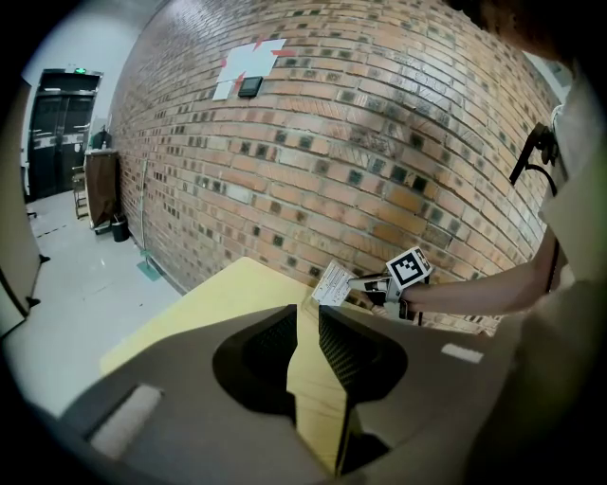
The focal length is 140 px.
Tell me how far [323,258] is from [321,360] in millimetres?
329

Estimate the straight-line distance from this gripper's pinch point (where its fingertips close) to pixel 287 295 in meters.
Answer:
0.426

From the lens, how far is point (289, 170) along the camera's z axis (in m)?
0.450

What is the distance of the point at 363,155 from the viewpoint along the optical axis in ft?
1.235

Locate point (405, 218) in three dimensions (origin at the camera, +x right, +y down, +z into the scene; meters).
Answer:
(0.320, -0.066, 0.398)

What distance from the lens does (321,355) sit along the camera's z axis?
12.96 inches

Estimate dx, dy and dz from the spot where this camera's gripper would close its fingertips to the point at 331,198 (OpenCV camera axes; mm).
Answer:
(78, -184, 335)

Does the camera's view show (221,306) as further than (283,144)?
No

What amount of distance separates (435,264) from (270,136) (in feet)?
2.442

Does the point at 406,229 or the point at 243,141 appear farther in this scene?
the point at 243,141

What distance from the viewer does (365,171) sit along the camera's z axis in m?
0.391

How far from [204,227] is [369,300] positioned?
0.844 meters

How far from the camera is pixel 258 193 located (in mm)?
508

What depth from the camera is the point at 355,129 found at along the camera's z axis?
0.355m

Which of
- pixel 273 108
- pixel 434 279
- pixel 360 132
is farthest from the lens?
pixel 434 279

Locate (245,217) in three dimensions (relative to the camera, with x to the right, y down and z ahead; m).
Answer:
(-0.243, -0.089, 0.555)

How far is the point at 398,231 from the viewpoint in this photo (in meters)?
0.417

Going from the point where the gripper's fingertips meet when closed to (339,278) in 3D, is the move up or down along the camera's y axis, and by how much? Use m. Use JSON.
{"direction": "down", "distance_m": 0.059}

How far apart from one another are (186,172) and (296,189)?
2.035 ft

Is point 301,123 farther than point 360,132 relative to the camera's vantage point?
Yes

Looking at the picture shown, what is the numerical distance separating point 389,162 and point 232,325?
19.64 inches

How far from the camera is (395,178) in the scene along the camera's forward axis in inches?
14.59

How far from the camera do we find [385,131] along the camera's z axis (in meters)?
0.332

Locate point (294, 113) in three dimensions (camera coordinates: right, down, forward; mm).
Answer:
(-34, -416, 380)

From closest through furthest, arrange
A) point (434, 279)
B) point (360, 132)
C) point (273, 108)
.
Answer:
point (360, 132) → point (273, 108) → point (434, 279)

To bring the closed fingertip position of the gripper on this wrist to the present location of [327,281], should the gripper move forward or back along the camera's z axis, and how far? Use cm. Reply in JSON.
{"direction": "forward", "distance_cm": 30.4}

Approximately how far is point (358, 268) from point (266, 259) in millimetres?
375
